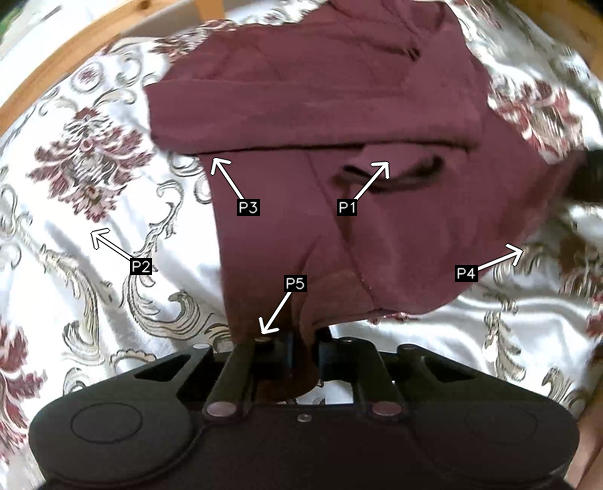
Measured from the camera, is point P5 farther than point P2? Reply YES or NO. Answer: NO
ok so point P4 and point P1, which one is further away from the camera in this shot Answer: point P1
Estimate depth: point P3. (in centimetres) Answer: about 26.0 centimeters
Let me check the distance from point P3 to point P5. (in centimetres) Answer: about 18.0 centimeters
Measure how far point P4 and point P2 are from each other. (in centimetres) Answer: about 38.0 centimeters
